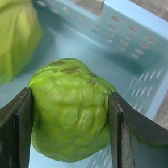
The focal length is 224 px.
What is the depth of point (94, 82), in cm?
14.3
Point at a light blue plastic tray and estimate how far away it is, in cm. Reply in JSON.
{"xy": [147, 42], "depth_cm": 16.2}
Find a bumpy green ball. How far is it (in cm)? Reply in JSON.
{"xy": [70, 124], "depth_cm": 13.0}
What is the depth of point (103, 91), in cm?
14.2
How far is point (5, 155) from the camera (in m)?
0.088
